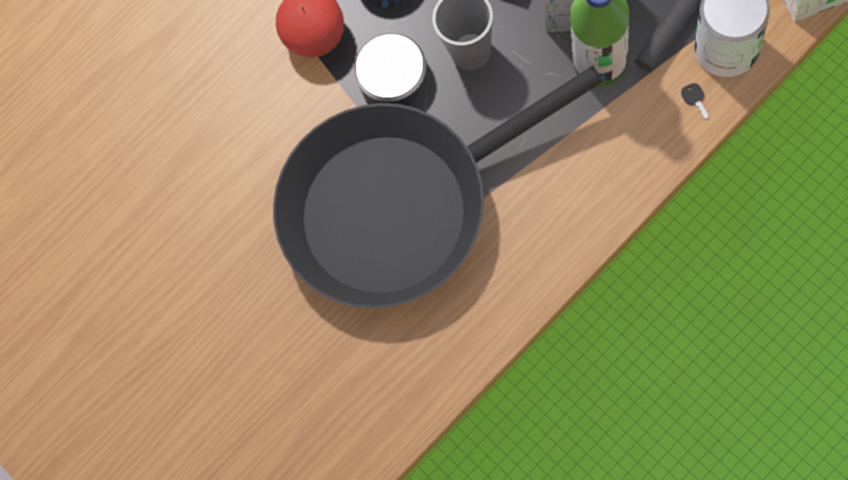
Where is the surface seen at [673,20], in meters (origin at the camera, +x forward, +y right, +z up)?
(1.545, 0.286, 0.251)

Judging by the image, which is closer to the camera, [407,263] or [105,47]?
[407,263]

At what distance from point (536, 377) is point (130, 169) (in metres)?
0.890

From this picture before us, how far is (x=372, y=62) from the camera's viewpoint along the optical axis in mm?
1570

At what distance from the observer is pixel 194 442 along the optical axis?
1.517 metres

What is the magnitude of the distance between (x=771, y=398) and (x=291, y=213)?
100.4cm

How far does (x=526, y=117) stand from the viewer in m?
1.503

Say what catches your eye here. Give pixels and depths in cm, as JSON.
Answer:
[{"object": "pan", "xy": [390, 198], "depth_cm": 155.7}]

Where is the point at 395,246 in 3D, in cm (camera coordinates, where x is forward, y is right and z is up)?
(154.1, -3.3, -0.7)

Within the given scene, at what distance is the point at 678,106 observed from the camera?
154.5cm

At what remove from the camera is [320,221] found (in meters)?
1.561

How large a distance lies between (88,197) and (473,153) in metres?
0.469

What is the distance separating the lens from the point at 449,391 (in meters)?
1.494

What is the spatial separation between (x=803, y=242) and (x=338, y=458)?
107.7 cm

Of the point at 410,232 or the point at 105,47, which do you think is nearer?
the point at 410,232

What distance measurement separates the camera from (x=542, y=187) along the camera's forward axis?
1.541 metres

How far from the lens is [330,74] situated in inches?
63.45
